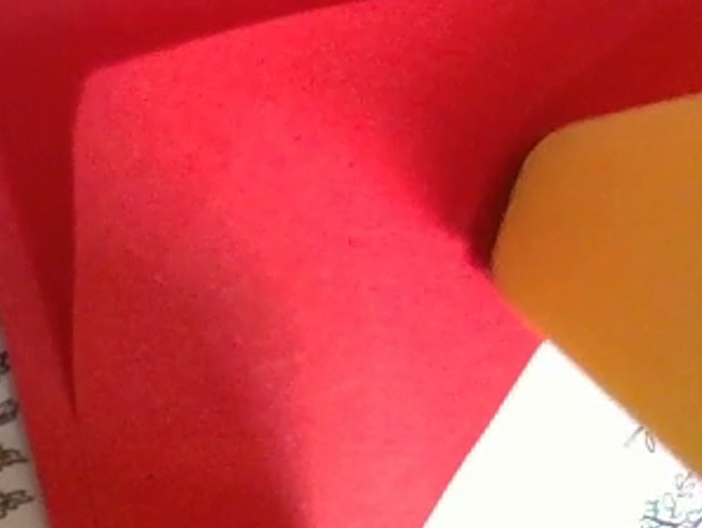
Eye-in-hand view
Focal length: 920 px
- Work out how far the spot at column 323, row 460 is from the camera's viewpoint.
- ~0.087 m
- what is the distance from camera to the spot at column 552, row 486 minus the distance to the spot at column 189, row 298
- ~0.044 m
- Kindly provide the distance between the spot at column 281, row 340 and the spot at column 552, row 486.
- ~0.053 m
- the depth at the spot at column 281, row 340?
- ~0.080 m
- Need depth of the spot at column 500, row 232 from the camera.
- ~0.089 m
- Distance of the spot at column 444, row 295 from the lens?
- ~0.092 m
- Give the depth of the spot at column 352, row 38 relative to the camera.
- ~0.077 m
